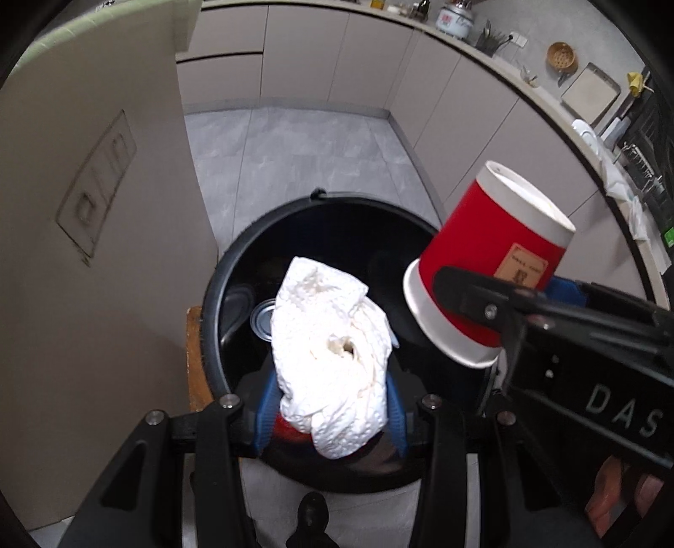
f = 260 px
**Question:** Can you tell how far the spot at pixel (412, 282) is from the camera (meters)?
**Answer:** 0.123 meters.

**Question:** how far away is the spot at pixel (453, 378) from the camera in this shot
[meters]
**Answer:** 0.204 meters.

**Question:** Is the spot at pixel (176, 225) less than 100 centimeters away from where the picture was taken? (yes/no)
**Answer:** Yes.

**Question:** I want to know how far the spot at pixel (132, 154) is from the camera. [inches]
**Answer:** 9.8 inches.

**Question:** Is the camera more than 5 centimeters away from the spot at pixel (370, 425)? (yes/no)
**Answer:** Yes.

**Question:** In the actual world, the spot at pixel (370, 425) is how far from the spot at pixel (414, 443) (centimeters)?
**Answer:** 2.7 centimeters.

